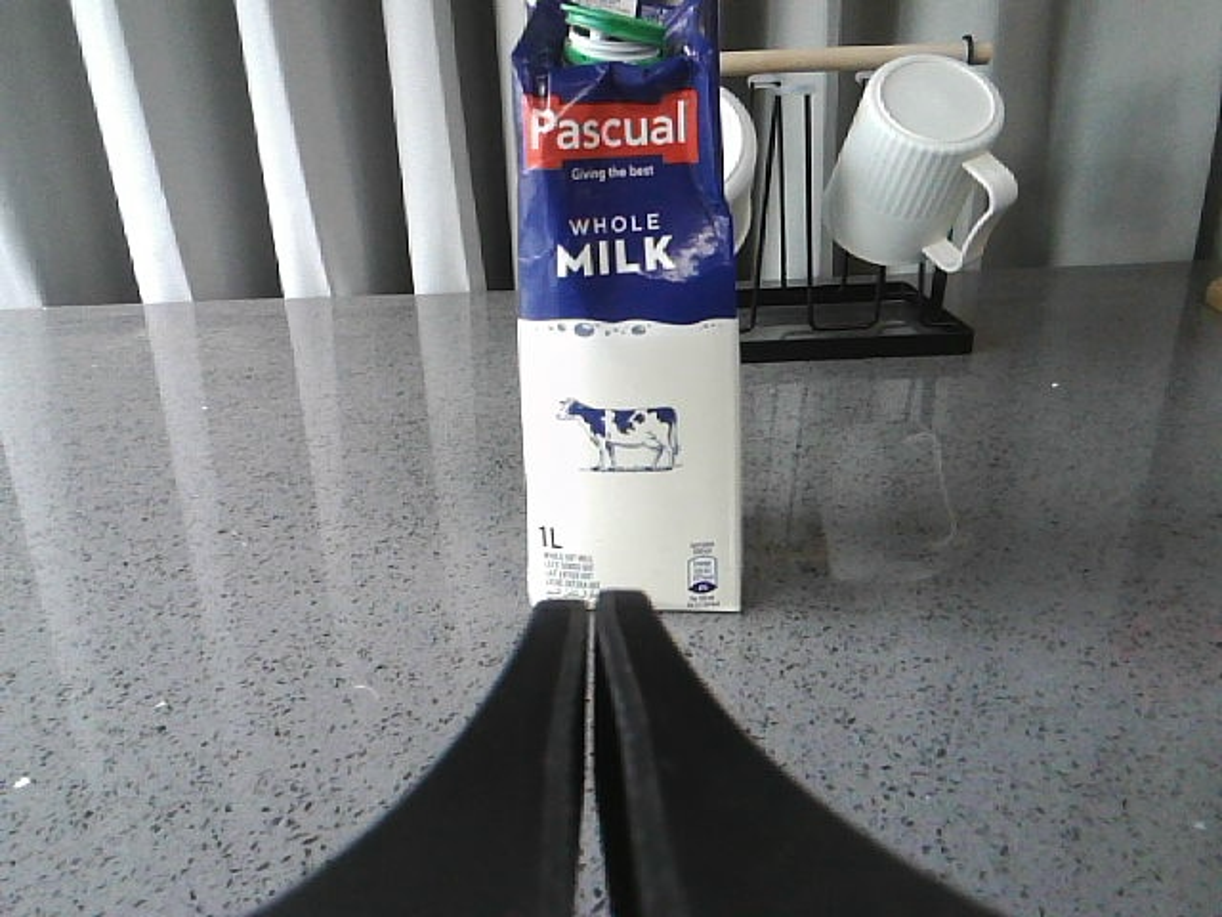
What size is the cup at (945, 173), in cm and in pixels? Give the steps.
Actual size: about 9.7 cm
Opposite edges: (849, 135), (1012, 200)
Size in the image = sqrt((1012 - 849)^2 + (200 - 135)^2) = 175 px
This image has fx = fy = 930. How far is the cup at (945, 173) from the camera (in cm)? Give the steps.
Distance from the camera = focal length * actual size / size in the image = 930 * 9.7 / 175 = 51.5 cm
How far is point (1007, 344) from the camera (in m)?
0.593
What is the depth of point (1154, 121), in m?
0.736
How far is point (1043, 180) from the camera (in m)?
0.783
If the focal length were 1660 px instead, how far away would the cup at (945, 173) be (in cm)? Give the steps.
Distance from the camera = focal length * actual size / size in the image = 1660 * 9.7 / 175 = 92.0 cm
